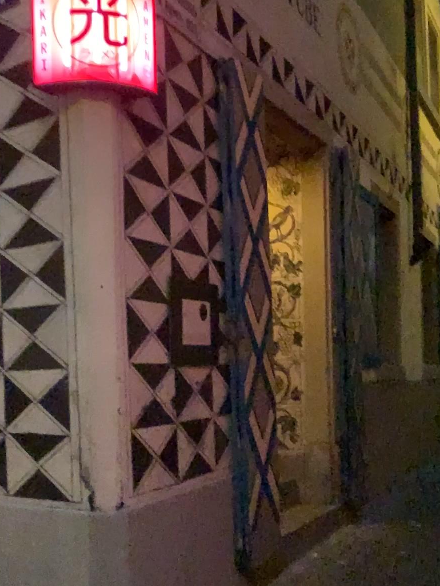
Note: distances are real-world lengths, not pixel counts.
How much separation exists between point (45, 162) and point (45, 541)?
1.58 m

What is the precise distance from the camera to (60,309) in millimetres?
3198

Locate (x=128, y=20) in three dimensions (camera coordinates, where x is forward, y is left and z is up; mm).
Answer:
(3299, 384, 1140)

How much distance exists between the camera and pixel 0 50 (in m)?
3.52

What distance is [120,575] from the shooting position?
10.0 feet

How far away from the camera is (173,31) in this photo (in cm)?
377

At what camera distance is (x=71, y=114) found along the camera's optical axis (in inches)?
127

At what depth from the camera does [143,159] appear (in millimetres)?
3480

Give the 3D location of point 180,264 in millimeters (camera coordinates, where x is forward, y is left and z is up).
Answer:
(3682, 183, 134)

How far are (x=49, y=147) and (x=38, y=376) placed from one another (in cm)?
98

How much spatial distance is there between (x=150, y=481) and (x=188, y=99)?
1.82 metres

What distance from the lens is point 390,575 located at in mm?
4498

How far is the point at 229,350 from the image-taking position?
4087mm

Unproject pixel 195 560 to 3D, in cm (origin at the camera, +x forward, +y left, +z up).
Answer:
(361, 11, -122)

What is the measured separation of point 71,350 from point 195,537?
1.11m

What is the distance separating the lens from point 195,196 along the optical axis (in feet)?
12.6
